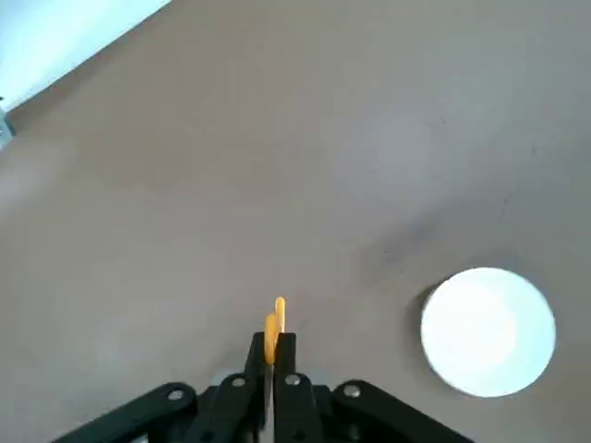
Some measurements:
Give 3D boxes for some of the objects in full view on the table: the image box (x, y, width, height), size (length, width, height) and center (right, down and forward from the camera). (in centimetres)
- white round lid: [421, 268, 135, 129]; [12.0, 11.6, 4.6]; [18.4, 10.6, 35.6] cm

